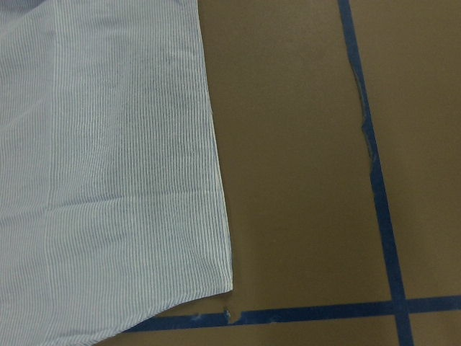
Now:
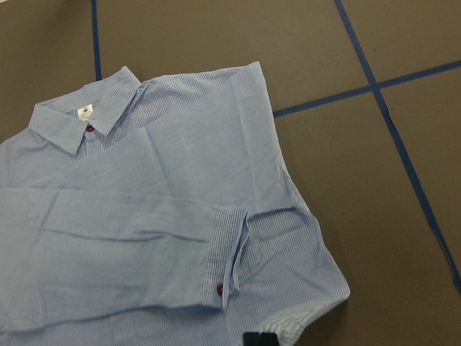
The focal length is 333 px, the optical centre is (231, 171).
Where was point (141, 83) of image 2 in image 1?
out of view
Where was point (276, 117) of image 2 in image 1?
out of view
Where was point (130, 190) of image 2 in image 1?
out of view
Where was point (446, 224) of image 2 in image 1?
[370, 60]
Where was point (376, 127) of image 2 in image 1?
out of view
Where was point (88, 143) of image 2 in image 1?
out of view
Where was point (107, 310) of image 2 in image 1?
out of view
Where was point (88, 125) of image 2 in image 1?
out of view
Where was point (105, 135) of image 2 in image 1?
out of view
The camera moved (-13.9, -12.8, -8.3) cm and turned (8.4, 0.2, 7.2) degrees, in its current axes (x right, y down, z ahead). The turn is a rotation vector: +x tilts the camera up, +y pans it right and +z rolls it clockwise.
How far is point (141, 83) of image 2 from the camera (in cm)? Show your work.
In image 1: out of view, so can't triangulate
Estimated depth ≈ 52.8 cm
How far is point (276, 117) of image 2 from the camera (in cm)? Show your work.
In image 1: out of view, so can't triangulate
Estimated depth ≈ 46.7 cm
